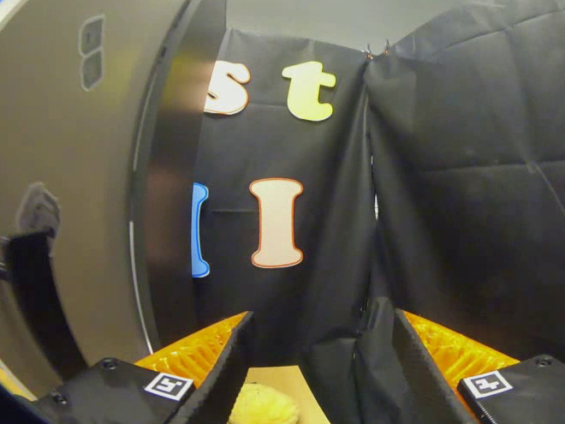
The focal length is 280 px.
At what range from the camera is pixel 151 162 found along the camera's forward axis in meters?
0.28

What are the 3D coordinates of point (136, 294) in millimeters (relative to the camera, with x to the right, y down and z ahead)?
(-173, 108, 273)

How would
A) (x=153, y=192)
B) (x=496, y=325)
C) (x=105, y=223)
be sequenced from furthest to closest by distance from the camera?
(x=496, y=325), (x=153, y=192), (x=105, y=223)

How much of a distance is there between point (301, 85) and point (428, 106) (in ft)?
1.52

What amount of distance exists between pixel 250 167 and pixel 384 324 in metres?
0.73

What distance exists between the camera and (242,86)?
32.45 inches

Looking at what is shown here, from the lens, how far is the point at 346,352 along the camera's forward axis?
855 millimetres

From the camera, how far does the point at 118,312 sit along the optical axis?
0.23m

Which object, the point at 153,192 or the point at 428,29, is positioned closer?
the point at 153,192

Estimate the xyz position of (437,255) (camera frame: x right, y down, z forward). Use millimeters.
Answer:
(394, 134, 617)

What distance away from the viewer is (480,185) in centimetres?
46.1

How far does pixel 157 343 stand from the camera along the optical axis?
28.2cm

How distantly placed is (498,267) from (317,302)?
2.028 ft

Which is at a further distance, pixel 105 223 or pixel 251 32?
pixel 251 32

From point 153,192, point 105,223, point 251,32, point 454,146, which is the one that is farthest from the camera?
point 251,32

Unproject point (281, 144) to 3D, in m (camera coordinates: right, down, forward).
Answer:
(-0.008, -0.247, 0.860)

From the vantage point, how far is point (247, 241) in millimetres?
837

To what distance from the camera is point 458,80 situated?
0.50 m

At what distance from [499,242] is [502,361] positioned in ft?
1.60

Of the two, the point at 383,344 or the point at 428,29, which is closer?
the point at 428,29

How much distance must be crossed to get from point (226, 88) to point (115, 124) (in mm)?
681

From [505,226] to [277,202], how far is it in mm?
630

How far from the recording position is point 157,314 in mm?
297
